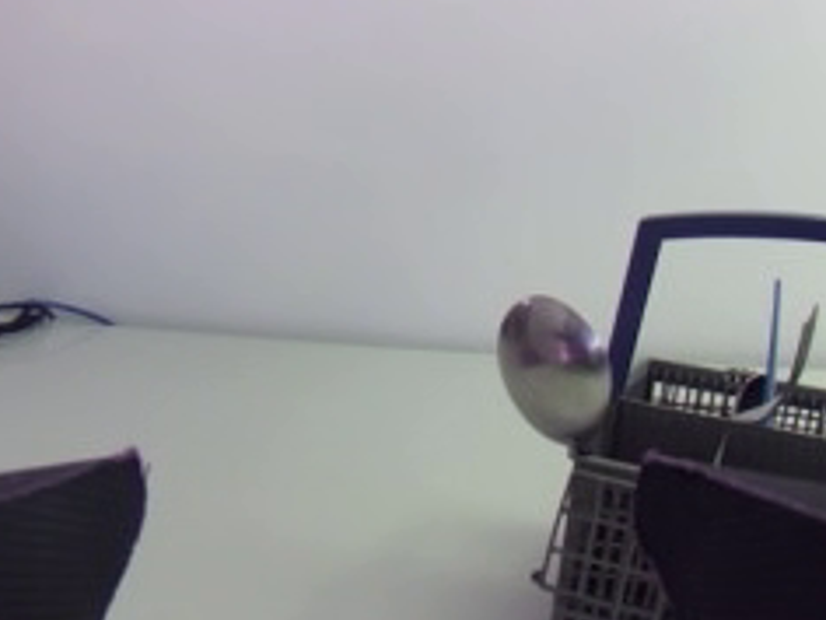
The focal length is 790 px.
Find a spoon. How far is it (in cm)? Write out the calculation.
Location: (551, 352)
Endpoints: (510, 388), (601, 342)
Size in the image = √((601 - 510)² + (388 - 342)²) = 102 px
True size ≈ 4.3 cm
Depth = focal length · true size / size in the image = 790 · 4.3 / 102 = 33.3 cm
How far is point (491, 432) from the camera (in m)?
0.61
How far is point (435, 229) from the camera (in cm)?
78.9
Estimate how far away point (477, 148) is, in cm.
76.9
